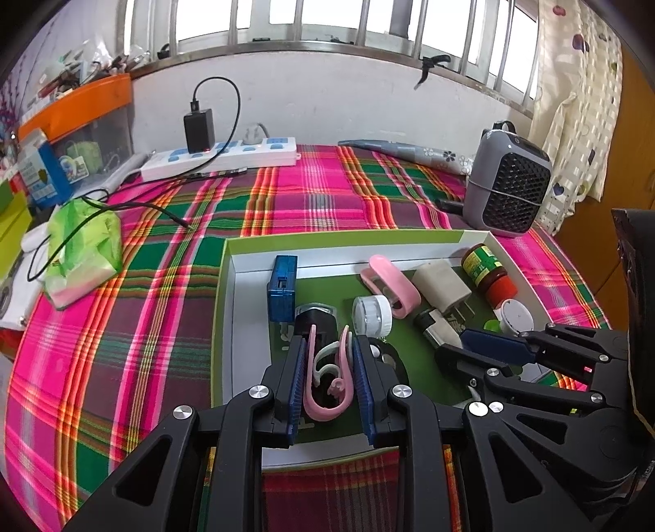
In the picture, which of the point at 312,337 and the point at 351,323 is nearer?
the point at 312,337

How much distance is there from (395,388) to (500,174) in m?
0.262

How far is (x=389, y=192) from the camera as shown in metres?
0.312

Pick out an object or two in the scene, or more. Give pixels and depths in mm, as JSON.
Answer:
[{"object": "green-rimmed box", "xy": [223, 295], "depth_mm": 146}, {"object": "pink clip", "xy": [329, 378], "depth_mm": 118}]

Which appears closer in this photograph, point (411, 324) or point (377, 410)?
point (377, 410)

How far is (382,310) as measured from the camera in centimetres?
14.6

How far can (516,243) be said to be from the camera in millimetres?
275

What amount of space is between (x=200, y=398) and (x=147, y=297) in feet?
0.328

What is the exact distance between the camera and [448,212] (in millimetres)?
294

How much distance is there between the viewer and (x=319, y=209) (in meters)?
0.260

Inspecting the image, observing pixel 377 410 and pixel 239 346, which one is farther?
pixel 239 346

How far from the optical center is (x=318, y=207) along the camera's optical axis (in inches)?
10.29

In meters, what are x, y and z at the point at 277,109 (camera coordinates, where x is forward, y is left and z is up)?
(0.456, 0.108, 0.372)

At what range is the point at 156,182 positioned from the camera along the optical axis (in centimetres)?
30.2

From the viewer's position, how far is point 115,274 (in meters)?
0.175

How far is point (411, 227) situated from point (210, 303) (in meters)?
0.213

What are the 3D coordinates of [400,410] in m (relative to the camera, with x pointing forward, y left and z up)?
(0.071, -0.024, -0.043)

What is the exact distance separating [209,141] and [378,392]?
1.288 feet
